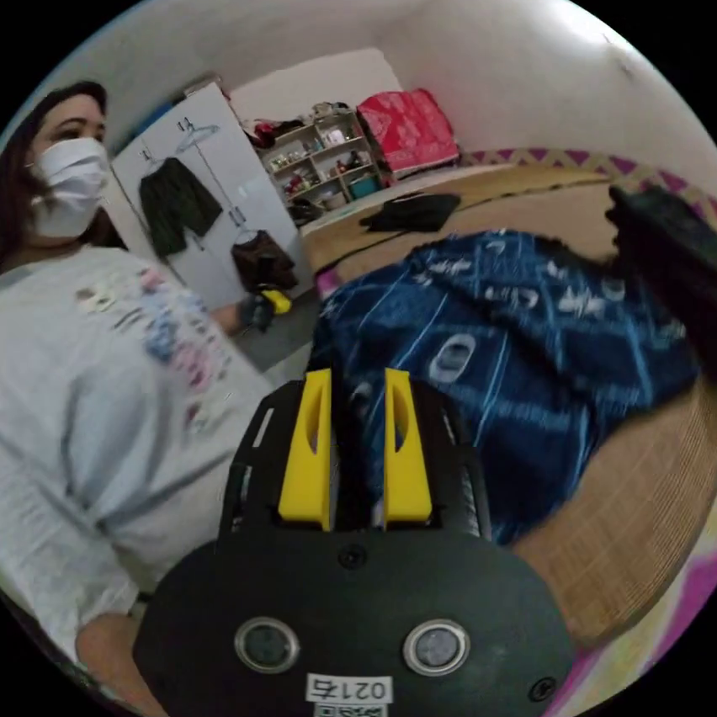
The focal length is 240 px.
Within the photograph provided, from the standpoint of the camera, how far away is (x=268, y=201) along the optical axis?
6.140ft

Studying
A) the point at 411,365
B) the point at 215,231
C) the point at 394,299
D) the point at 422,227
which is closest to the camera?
the point at 411,365

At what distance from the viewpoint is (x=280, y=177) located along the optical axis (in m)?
2.15

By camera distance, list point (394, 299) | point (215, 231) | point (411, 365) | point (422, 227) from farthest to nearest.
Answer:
point (215, 231) > point (422, 227) > point (394, 299) > point (411, 365)

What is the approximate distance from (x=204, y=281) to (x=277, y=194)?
112.3 centimetres

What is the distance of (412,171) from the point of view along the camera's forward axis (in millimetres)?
2023

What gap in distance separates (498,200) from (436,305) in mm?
686

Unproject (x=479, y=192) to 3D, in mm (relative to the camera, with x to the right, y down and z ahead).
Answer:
(522, -731, 822)

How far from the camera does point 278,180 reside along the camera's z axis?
216.2 centimetres

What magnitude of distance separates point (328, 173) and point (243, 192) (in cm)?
97.4

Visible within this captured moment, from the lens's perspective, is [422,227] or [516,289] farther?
[422,227]

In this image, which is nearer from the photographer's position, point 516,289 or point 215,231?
point 516,289

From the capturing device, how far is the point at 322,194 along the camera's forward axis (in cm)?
230.0

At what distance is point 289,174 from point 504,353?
9.689ft

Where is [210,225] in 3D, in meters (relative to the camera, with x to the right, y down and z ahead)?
(-1.373, -1.262, 1.792)

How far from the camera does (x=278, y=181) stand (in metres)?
2.17

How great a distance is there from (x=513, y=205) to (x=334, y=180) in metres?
2.33

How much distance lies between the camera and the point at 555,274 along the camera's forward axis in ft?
0.95

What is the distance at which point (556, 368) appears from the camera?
19.7 centimetres

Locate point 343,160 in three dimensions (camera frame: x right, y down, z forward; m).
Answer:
(-0.165, -2.223, 2.154)

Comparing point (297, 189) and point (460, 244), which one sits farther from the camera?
point (297, 189)

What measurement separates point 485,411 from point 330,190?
112.94 inches

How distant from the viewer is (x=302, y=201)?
197.9cm
